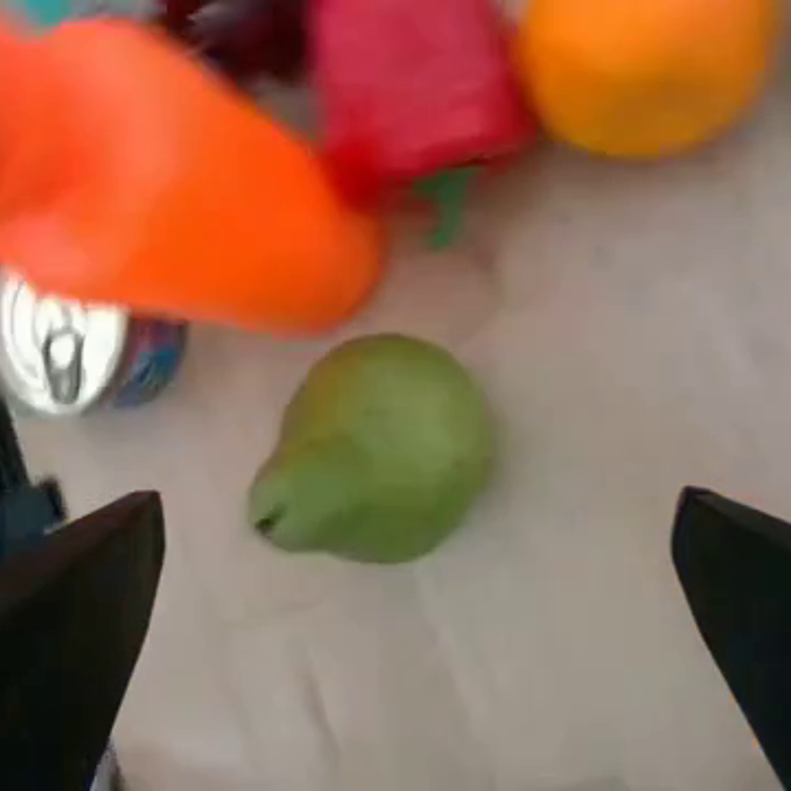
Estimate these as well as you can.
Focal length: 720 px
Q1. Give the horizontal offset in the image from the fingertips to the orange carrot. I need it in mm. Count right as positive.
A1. -70

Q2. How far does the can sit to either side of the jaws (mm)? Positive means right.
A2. -132

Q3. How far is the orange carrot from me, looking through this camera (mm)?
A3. 158

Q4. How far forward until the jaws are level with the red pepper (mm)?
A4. 125

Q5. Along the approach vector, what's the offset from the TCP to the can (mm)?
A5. 190

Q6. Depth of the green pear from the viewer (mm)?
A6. 208

